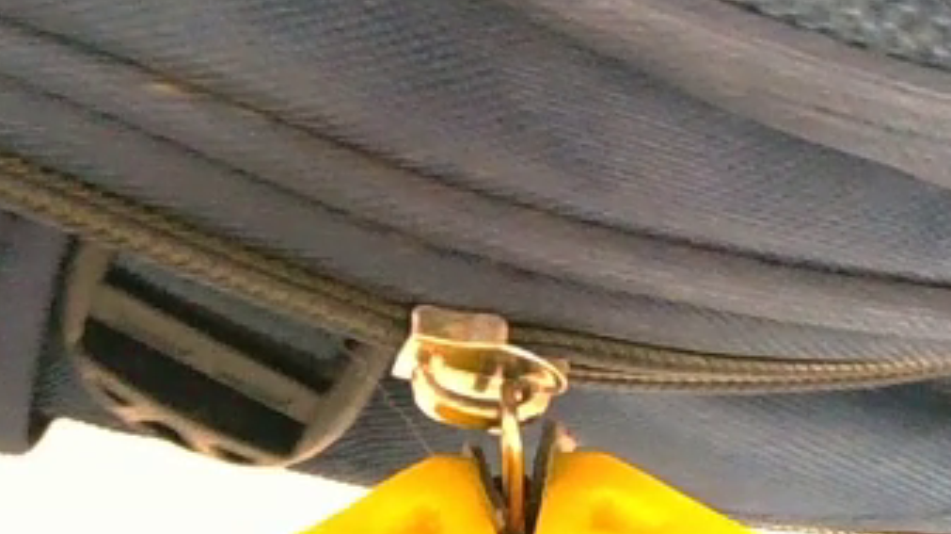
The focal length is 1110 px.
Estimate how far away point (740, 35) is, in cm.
8.7
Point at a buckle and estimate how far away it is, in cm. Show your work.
Position in the image: (235, 382)
Opposite edges: (64, 316), (349, 424)
Size in pixels = √((349 - 64)² + (424 - 316)²) = 305 px
Physical size ≈ 3.3 cm
Depth = focal length · physical size / size in pixels = 1110 · 3.3 / 305 = 12.0 cm
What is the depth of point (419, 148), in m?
0.10
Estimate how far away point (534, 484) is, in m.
0.09
